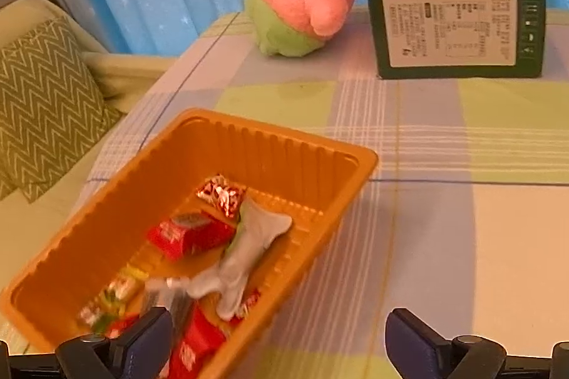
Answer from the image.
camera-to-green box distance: 18.0 inches
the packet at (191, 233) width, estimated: 1.4 inches
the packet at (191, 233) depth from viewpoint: 15.3 inches
